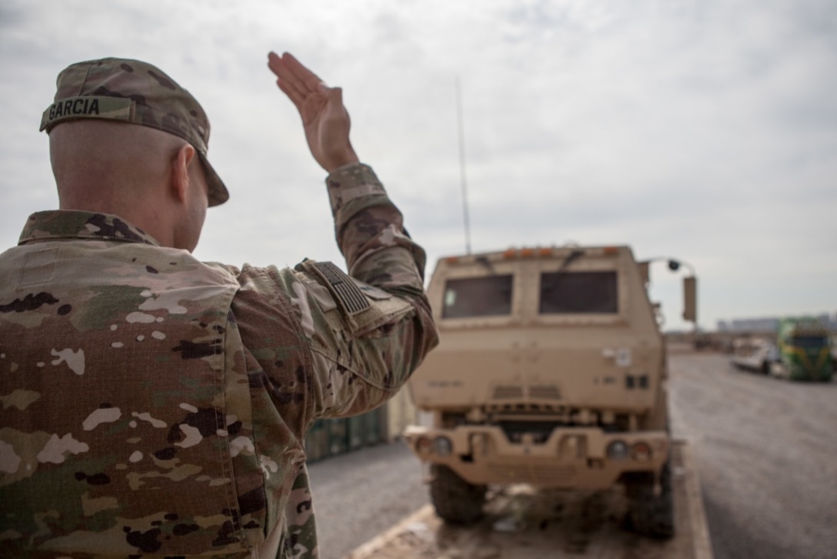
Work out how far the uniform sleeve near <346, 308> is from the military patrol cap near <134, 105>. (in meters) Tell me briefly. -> About 0.41 meters apart.
